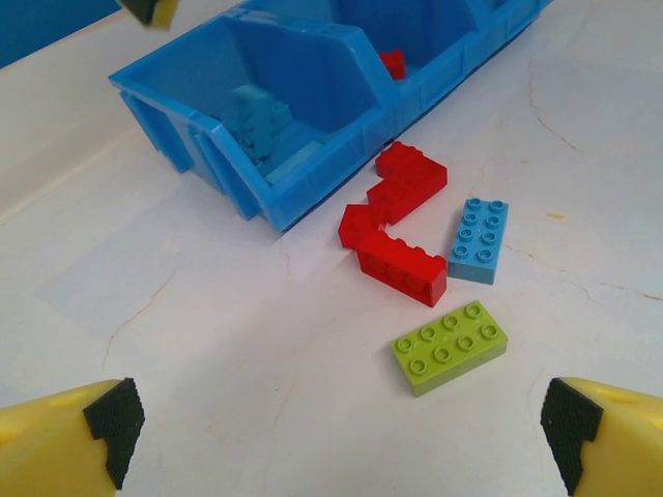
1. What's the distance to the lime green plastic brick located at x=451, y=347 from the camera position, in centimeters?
It's 24.3 centimeters away.
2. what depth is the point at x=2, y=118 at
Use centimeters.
Maybe 48.0 centimeters.
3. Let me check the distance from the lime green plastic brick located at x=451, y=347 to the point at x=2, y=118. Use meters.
About 0.562 meters, straight-line.
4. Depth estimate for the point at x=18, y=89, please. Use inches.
Looks like 18.8 inches.
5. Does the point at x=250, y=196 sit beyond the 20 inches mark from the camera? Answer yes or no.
no
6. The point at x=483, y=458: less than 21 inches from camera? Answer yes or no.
yes
